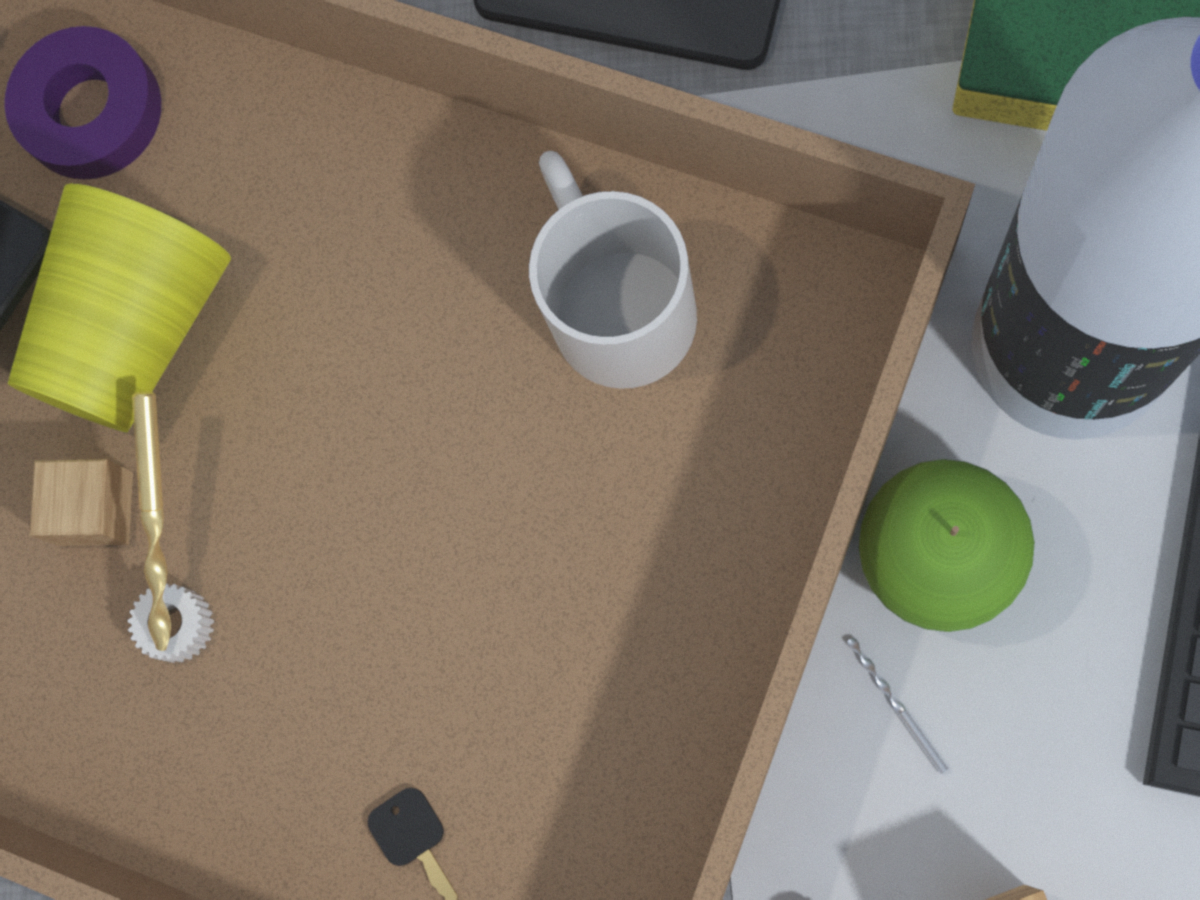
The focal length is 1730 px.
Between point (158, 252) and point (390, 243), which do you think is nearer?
point (158, 252)

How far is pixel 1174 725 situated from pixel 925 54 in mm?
322

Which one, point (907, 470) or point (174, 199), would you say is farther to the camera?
point (174, 199)

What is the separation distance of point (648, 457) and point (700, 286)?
0.270 ft

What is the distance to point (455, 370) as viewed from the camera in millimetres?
791

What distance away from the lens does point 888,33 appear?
0.806 m

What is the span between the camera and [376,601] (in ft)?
2.535

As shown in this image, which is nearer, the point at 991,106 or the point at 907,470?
the point at 907,470

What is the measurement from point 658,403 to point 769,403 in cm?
5.0

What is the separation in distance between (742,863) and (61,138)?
17.98 inches

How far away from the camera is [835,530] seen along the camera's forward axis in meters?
0.686

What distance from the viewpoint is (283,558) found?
0.781 meters

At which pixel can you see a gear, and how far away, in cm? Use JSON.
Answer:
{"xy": [188, 631], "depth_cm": 76.1}

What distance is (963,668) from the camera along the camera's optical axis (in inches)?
29.27

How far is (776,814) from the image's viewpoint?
29.10 inches

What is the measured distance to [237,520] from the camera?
2.582ft

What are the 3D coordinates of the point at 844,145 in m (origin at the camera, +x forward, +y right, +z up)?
(0.718, 0.101, 0.126)

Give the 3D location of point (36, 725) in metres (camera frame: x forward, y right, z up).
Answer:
(0.777, -0.253, -0.124)
